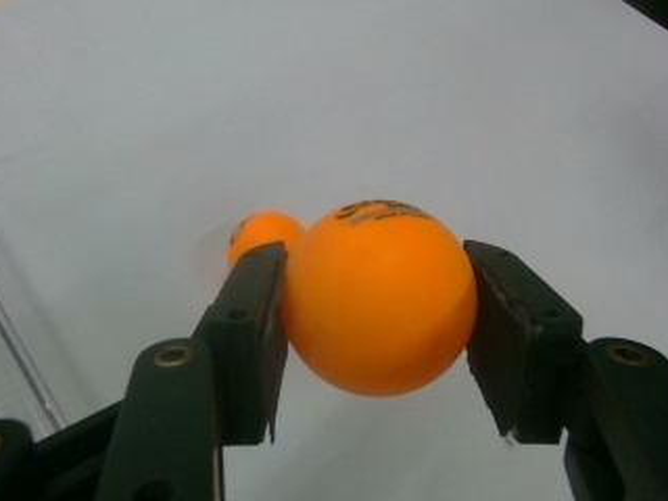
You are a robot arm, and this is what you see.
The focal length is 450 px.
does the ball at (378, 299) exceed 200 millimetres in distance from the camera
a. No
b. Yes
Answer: a
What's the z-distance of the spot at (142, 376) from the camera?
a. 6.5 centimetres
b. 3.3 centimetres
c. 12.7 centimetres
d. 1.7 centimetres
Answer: a
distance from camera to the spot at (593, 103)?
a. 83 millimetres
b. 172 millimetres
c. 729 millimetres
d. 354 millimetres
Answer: d
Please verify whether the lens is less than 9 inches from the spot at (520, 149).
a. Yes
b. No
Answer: b
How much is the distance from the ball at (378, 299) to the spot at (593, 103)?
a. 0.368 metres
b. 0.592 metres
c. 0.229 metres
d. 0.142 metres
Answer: a
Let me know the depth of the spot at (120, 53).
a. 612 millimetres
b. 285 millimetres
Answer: b
